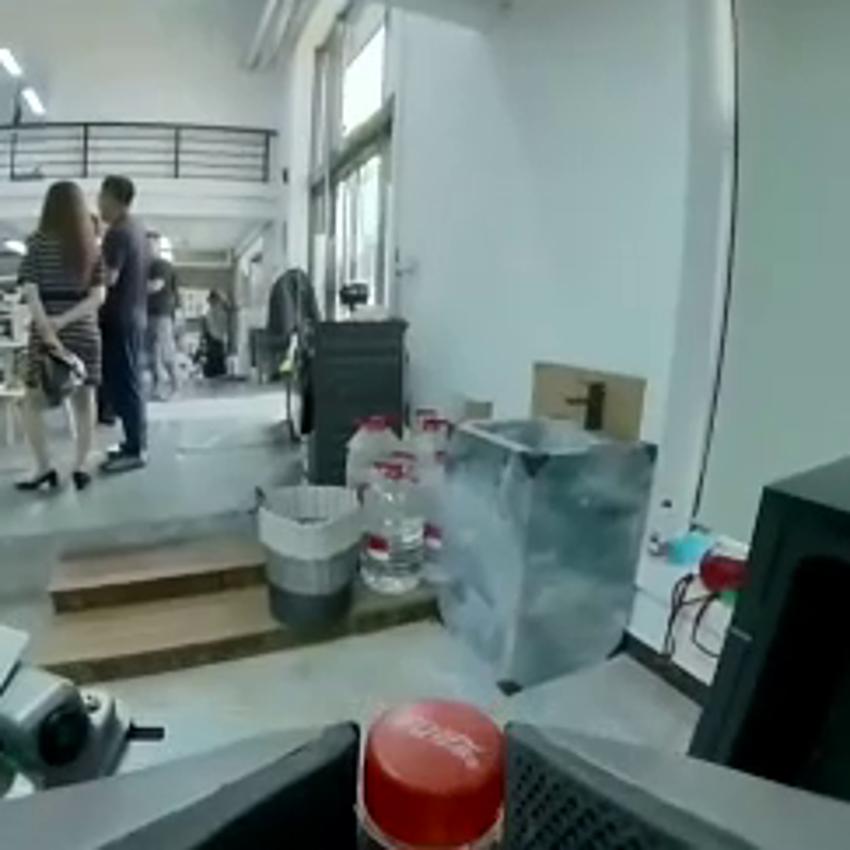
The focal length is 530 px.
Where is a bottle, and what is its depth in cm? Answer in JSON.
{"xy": [393, 519], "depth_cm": 201.1}
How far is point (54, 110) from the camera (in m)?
4.752
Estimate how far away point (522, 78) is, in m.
1.982
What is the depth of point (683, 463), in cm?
169.1
